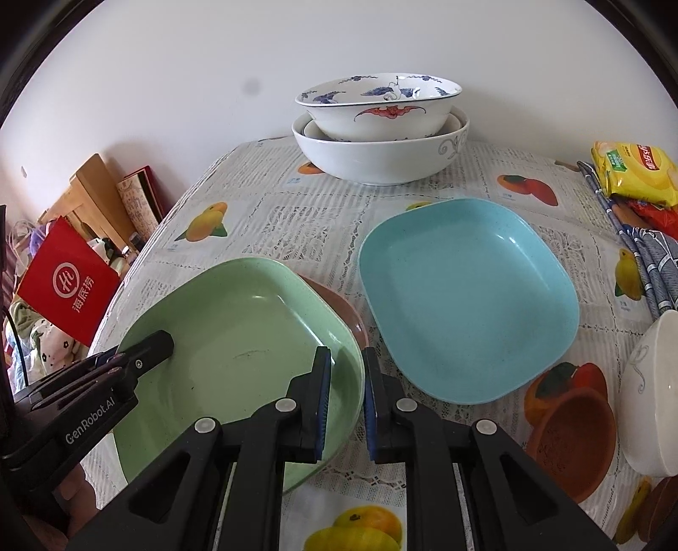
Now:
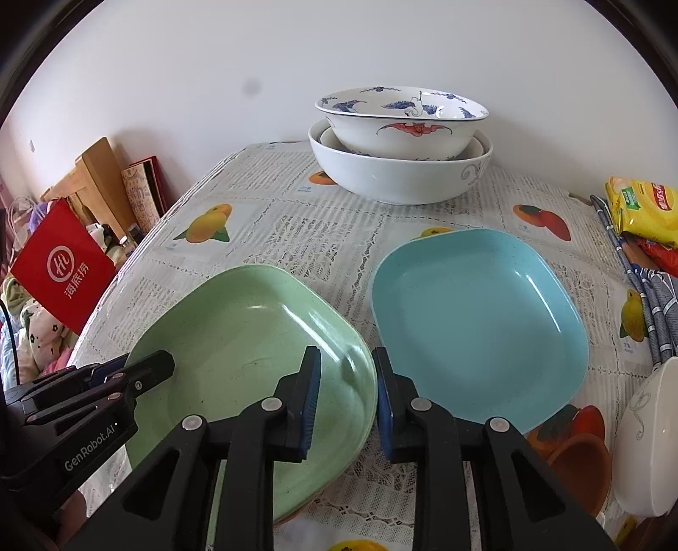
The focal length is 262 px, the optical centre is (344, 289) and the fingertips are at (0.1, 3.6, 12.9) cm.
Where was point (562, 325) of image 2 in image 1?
[552, 286]
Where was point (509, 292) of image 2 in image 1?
[496, 257]
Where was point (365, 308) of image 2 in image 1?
[357, 282]
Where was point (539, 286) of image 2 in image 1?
[525, 249]
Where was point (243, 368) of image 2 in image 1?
[240, 356]
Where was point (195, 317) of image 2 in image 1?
[195, 303]
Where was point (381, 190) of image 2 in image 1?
[364, 172]
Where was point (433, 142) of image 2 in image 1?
[409, 122]
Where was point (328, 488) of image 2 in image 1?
[332, 458]
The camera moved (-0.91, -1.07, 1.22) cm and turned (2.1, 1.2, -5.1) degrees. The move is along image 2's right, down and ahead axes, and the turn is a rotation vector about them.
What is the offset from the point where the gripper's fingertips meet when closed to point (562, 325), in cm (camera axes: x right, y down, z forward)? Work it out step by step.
Match in image 1: (552, 286)
Lens distortion: too large to triangulate
Depth by eye ≈ 13.6 cm
Right of the camera ≈ 15.5 cm
Down from the camera ≈ 2.6 cm
From the fingertips = (right, down, depth) - fingertips = (15.5, 2.6, 13.6) - (0.1, 3.6, 12.9) = (15.4, -1.0, 0.7) cm
Between the fingers? no
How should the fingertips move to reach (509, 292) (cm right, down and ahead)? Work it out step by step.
Match in image 1: (496, 257)
Lens distortion: too large to triangulate
Depth by eye ≈ 17.0 cm
Right of the camera ≈ 12.5 cm
Down from the camera ≈ 0.2 cm
From the fingertips = (right, down, depth) - fingertips = (12.5, 0.2, 17.0) - (0.1, 3.6, 12.9) = (12.4, -3.4, 4.1) cm
Between the fingers? no
